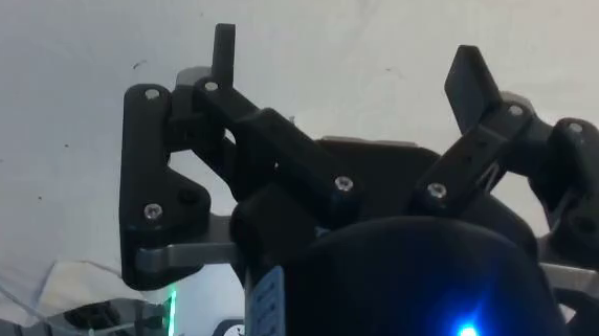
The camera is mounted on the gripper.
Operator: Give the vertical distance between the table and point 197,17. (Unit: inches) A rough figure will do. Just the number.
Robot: 0
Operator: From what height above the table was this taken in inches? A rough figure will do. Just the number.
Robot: 19
